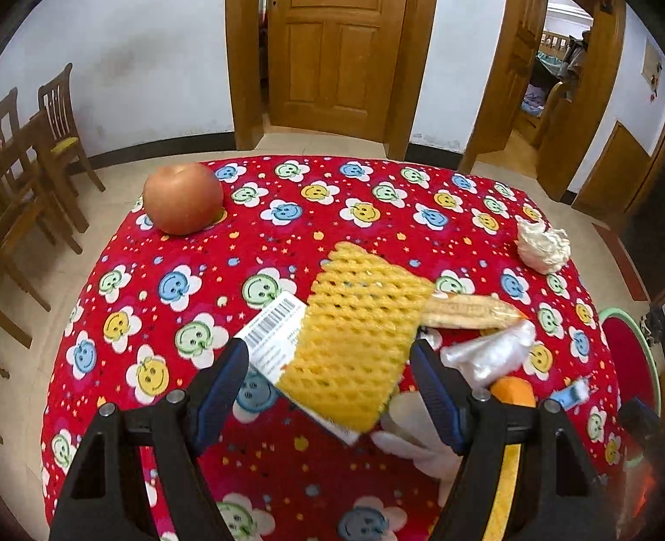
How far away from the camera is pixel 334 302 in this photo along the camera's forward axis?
12.9 cm

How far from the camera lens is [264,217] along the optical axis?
234mm

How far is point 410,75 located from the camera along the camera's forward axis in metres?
1.006

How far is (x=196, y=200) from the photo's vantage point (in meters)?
0.198

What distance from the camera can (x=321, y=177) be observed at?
0.912 ft

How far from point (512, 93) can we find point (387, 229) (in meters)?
2.109

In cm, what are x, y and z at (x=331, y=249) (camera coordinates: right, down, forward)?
(-0.1, -1.7, 21.5)

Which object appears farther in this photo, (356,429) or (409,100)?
(409,100)

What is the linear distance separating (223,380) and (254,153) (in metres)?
1.538

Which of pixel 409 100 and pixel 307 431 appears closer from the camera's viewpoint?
pixel 307 431

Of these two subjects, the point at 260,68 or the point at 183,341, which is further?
the point at 260,68

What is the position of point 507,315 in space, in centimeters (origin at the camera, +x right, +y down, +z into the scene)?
(11.4, 2.9, 14.3)

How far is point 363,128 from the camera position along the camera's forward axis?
1.463 meters

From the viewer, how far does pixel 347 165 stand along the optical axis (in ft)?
0.970

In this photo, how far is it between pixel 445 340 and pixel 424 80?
4.435 ft

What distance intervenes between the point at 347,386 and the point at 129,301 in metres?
0.182

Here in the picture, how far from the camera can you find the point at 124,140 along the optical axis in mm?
1247

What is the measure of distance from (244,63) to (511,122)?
203.9 cm

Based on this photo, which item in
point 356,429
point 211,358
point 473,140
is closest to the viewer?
point 356,429

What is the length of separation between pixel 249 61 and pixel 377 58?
2.282 feet

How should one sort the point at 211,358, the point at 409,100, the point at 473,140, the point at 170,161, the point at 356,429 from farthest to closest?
the point at 170,161, the point at 473,140, the point at 409,100, the point at 211,358, the point at 356,429

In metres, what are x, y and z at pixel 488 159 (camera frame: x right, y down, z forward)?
(1.177, -0.842, 1.626)

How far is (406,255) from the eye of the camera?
0.708 ft
